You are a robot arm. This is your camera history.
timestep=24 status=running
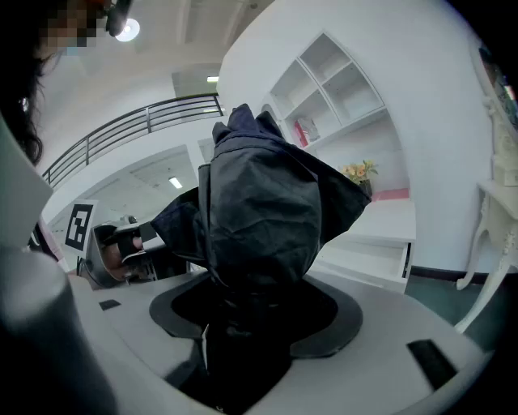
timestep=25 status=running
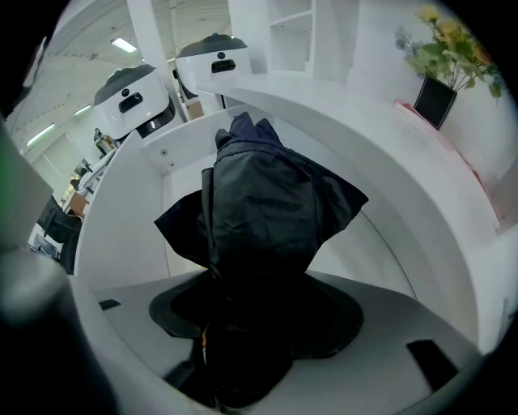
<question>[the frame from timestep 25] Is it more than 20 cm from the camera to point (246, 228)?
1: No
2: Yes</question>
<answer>1: No</answer>
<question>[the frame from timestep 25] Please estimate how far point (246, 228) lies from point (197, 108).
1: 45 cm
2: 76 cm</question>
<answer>2: 76 cm</answer>
